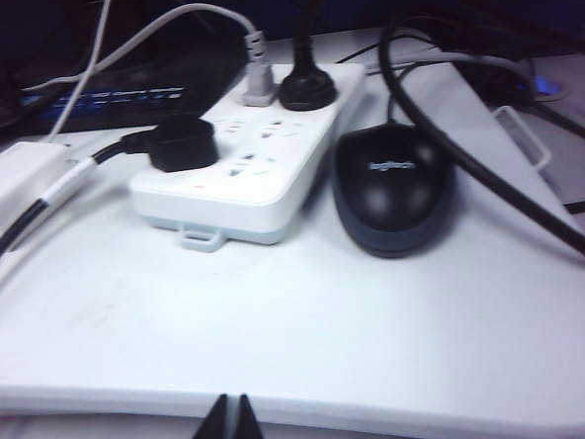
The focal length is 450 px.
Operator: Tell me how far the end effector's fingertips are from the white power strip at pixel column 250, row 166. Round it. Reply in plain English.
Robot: Straight-line range from the fingertips to the white power strip at pixel column 250, row 166: 15 centimetres.
